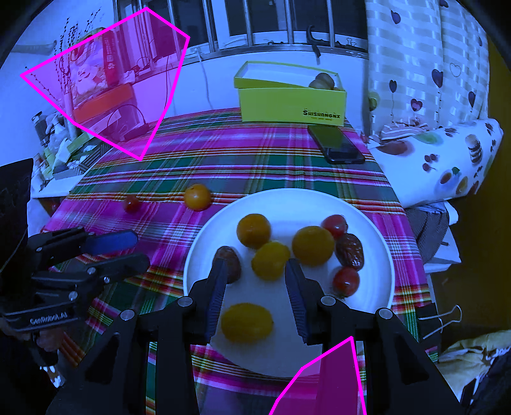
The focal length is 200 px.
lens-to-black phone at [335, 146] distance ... 0.334m.
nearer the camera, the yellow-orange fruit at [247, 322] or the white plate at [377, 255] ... The yellow-orange fruit.
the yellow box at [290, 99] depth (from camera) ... 0.411m.
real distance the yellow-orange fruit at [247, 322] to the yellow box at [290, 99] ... 0.465m.
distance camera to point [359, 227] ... 0.187m.
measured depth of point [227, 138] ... 0.417m.
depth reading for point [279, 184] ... 0.278m.
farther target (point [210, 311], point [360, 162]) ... Point [360, 162].
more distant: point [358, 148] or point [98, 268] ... Point [358, 148].
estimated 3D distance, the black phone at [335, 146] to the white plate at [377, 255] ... 0.245m.
